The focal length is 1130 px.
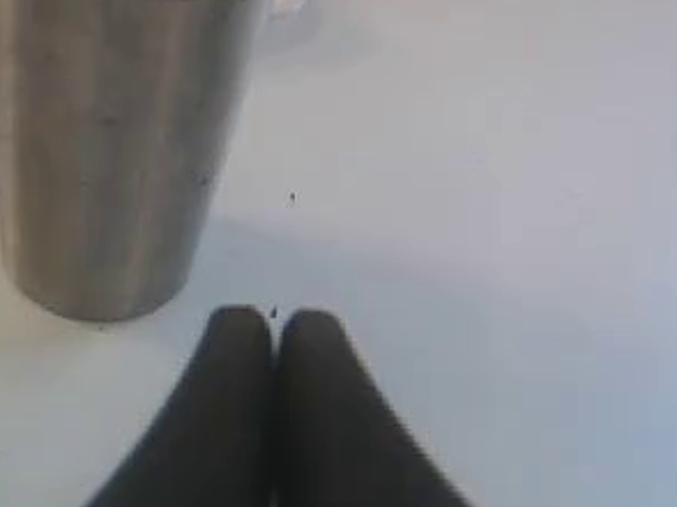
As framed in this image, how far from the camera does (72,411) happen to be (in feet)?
1.047

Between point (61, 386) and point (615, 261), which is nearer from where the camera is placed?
point (61, 386)

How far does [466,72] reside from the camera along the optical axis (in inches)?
19.61

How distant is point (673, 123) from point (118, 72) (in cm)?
30.9

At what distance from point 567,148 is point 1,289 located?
0.777 feet

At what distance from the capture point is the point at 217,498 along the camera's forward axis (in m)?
0.082

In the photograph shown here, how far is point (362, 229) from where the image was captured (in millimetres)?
403

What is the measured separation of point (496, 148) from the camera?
457mm

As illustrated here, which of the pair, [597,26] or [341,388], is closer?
[341,388]

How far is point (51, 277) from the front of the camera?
33.1 cm

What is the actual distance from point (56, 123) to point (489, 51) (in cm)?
28.3

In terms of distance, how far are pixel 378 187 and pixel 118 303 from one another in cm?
12.2

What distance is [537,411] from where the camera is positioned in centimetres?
35.6

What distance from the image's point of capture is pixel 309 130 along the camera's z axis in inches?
17.39

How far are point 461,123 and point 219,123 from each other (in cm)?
19.0

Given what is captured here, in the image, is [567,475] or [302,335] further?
[567,475]

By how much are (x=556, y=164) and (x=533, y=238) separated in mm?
51

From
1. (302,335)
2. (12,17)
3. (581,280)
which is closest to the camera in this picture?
(302,335)

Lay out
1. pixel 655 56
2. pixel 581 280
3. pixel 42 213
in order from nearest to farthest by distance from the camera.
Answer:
pixel 42 213
pixel 581 280
pixel 655 56

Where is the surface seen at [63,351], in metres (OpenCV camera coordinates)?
(-0.081, 0.029, 0.333)

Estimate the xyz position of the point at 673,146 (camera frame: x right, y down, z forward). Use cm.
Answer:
(14.0, -4.5, 48.4)

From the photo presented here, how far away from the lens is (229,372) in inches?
3.99

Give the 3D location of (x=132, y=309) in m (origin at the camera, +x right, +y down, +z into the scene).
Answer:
(-0.063, 0.017, 0.345)
